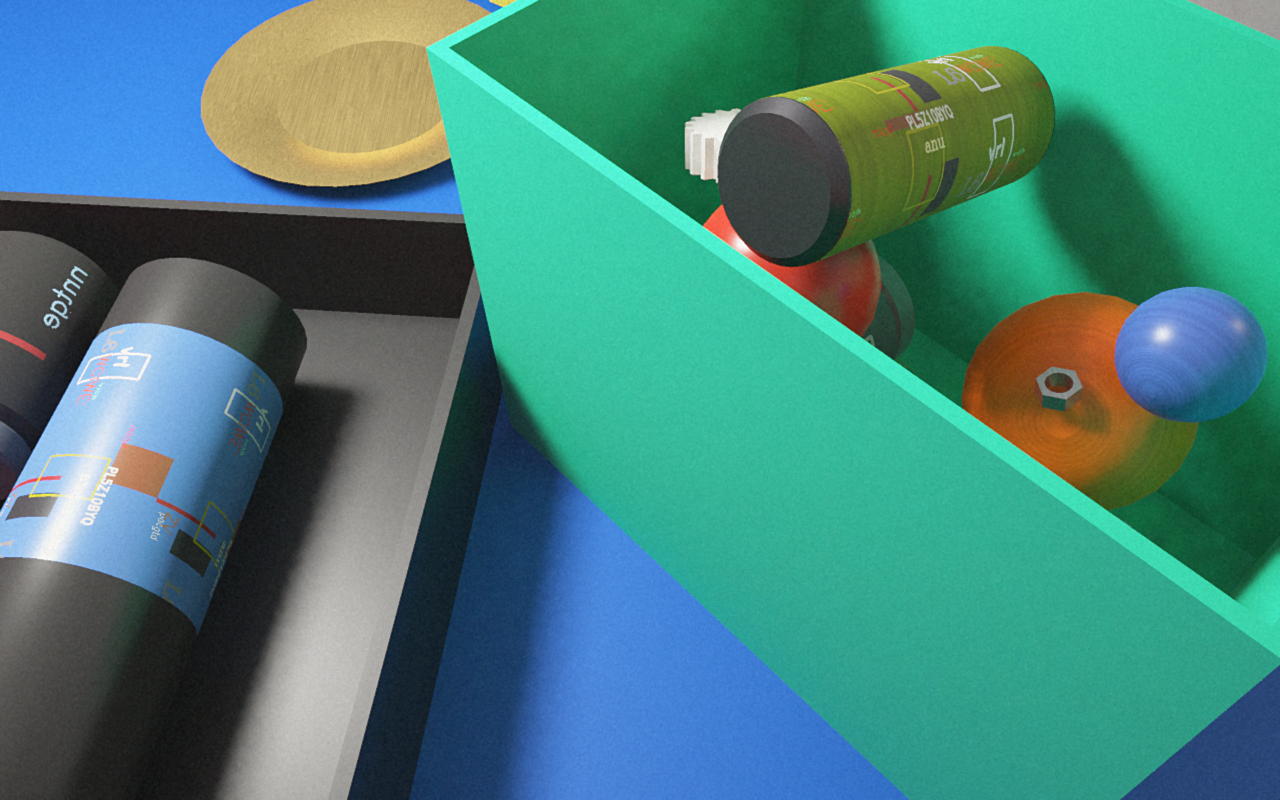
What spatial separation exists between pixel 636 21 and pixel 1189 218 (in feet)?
0.74

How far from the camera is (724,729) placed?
16.84 inches

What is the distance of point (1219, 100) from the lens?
35.7 centimetres

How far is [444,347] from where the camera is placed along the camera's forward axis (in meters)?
0.55

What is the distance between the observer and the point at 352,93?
2.251 ft

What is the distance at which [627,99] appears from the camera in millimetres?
429

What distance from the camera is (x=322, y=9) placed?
728 millimetres

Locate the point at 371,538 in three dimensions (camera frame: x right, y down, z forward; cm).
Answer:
(-12.6, 6.5, 48.4)

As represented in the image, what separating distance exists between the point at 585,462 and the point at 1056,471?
0.664ft

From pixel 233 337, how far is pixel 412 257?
0.10 metres

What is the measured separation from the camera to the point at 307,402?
1.749 ft

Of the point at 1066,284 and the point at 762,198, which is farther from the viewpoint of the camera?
the point at 1066,284

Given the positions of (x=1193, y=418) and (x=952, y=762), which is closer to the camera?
(x=1193, y=418)

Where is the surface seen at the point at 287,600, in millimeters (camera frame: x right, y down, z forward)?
(-159, 91, 466)

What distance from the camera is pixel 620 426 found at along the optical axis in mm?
412

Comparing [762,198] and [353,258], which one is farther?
[353,258]

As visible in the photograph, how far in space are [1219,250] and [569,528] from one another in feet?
0.97

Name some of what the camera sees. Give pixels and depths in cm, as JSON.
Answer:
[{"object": "plate", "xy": [335, 91], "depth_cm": 68.8}, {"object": "can", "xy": [880, 151], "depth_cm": 31.2}]
